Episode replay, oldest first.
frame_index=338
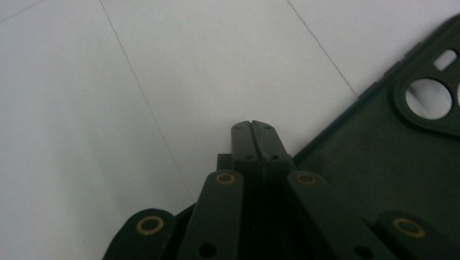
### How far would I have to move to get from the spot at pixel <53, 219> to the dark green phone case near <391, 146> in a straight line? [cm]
I get 15.6 centimetres.

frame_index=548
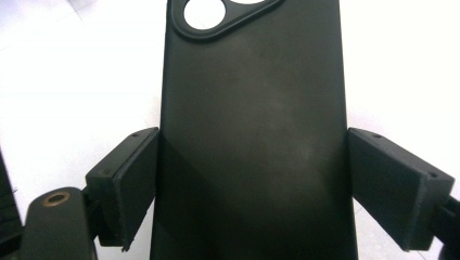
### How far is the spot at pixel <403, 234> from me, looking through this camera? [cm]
That's 6.5 centimetres.

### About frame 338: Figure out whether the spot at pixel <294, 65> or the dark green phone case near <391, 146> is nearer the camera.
The dark green phone case near <391, 146>.

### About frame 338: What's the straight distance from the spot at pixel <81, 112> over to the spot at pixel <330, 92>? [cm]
About 13.0 centimetres apart.

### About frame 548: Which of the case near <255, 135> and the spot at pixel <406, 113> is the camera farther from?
The spot at pixel <406, 113>, it's more distant.

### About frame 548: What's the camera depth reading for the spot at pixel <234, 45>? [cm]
The camera is 9.1 centimetres from the spot at pixel <234, 45>.

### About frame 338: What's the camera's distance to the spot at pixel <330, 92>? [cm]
Roughly 11.4 centimetres from the viewpoint.

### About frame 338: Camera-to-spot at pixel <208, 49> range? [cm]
The camera is 12.6 centimetres from the spot at pixel <208, 49>.

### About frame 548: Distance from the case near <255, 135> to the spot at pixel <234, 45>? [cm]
Approximately 3.5 centimetres.

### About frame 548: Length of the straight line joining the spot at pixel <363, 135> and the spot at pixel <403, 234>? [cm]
Close to 3.3 centimetres.

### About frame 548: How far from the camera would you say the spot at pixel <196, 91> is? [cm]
I'd say 8.8 centimetres.

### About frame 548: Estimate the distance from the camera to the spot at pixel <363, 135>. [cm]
Somewhere near 8.4 centimetres.

